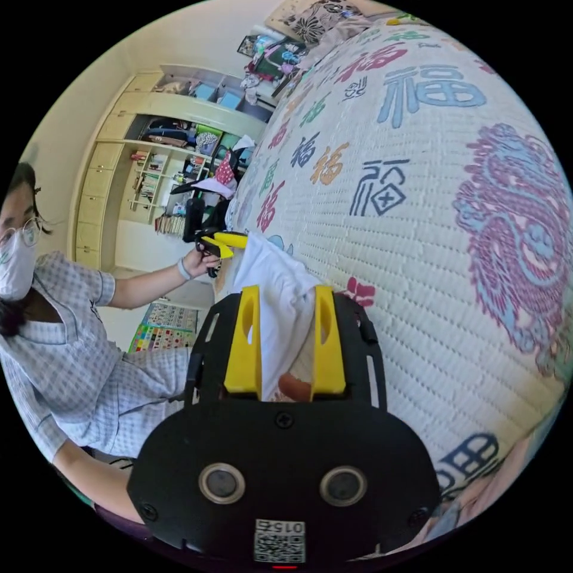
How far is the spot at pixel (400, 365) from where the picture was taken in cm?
About 9.4 centimetres.
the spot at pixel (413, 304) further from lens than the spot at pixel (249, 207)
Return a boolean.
False
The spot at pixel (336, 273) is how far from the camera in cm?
About 15.8 centimetres.
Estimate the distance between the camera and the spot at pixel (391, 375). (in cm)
About 9.7 centimetres.
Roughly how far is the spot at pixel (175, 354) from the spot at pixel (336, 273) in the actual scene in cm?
About 63.0 centimetres.
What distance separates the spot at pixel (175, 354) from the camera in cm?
About 51.0 centimetres.
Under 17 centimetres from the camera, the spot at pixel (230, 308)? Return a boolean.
True
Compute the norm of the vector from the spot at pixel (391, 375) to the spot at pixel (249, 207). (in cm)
About 55.4 centimetres.
